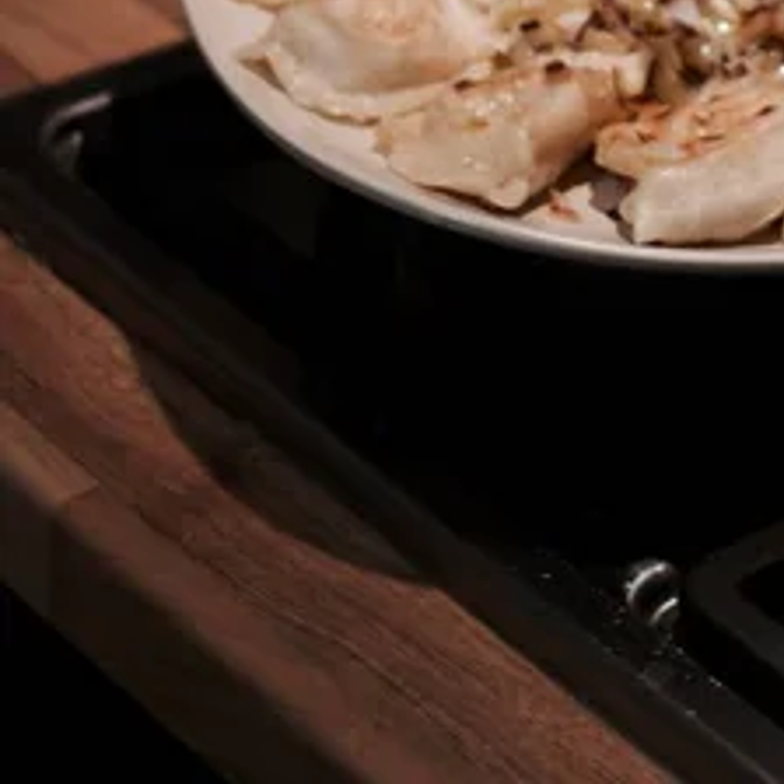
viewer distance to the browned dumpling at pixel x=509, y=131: 1.35m
